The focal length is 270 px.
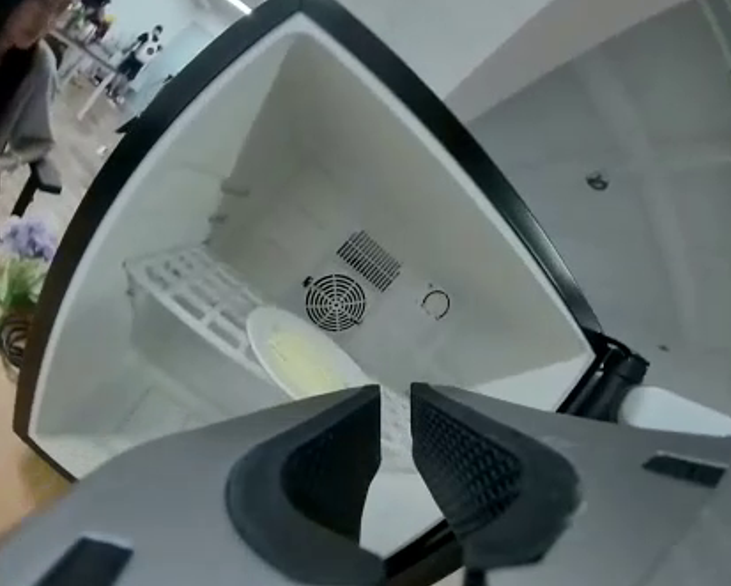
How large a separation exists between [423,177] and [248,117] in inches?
5.19

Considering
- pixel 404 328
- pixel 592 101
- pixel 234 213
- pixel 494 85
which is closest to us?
pixel 234 213

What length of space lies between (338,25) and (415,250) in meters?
0.283

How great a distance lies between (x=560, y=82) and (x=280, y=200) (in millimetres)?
2824

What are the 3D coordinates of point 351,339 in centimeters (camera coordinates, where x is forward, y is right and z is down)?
(38.0, -2.0, 6.6)

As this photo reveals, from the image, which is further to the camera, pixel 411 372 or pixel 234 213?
pixel 411 372

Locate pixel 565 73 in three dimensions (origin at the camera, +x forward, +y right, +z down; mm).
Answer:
(1465, 1711, -1874)

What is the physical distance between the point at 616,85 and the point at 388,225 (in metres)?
2.609

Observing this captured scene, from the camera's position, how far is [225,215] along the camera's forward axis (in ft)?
0.929

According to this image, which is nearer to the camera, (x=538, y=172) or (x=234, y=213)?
(x=234, y=213)

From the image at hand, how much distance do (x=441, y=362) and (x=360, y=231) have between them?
223 millimetres

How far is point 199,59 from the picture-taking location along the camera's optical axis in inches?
4.02

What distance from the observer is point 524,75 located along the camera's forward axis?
78.0 centimetres

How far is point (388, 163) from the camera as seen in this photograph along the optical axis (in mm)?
200

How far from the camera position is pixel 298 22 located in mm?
106

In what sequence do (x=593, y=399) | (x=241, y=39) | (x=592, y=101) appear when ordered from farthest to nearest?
1. (x=592, y=101)
2. (x=593, y=399)
3. (x=241, y=39)

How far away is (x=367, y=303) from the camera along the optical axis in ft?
1.220

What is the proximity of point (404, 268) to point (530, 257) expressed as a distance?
0.686 ft

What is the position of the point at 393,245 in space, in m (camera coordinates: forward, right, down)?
(0.357, 0.038, -0.065)

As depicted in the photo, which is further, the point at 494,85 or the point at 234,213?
the point at 494,85

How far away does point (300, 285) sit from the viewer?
350 mm

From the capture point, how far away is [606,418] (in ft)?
0.630

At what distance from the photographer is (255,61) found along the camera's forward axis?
112mm
